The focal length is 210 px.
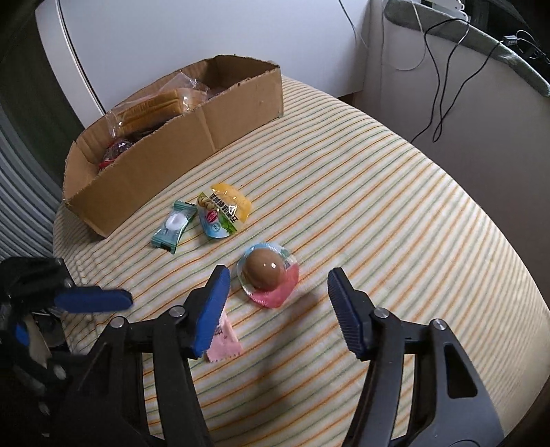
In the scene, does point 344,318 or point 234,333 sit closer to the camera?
point 344,318

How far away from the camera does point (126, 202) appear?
0.528 feet

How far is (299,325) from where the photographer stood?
0.391 ft

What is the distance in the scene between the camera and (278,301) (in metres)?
0.127

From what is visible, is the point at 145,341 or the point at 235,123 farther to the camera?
the point at 235,123

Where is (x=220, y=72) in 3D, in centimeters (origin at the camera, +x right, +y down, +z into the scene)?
(-9.1, -23.7, 27.6)

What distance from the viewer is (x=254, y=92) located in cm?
18.3

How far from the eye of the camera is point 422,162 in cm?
17.9

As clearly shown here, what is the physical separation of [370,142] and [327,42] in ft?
1.143

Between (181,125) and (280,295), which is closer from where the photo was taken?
(280,295)

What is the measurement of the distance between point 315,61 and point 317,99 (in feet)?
0.770

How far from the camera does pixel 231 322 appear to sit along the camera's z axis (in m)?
0.123

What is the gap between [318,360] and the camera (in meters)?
0.105

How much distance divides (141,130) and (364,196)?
236 millimetres

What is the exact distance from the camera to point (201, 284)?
0.451 ft

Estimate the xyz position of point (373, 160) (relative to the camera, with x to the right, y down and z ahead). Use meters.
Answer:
(0.095, -0.055, 0.184)

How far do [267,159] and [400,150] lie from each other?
5.63 inches

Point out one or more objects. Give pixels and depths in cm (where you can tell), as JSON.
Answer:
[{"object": "striped cloth", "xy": [361, 192], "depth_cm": 16.7}, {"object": "clear pack", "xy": [266, 275]}, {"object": "cardboard box", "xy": [154, 171], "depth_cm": 16.6}, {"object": "teal wrapped sweet", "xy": [171, 226], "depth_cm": 15.8}, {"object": "pink packet", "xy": [223, 344], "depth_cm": 11.3}]
